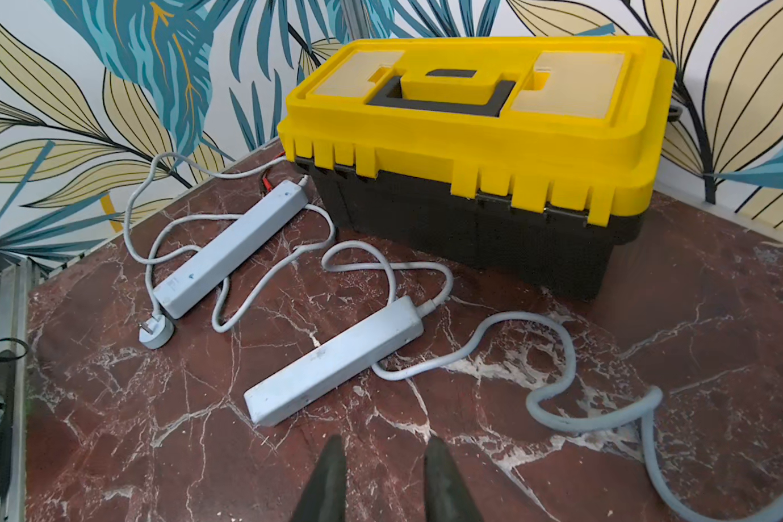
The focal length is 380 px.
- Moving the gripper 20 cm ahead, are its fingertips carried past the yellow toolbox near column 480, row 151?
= Nope.
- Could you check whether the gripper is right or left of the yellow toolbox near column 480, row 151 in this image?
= left
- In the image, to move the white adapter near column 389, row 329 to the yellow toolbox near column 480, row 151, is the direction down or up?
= up
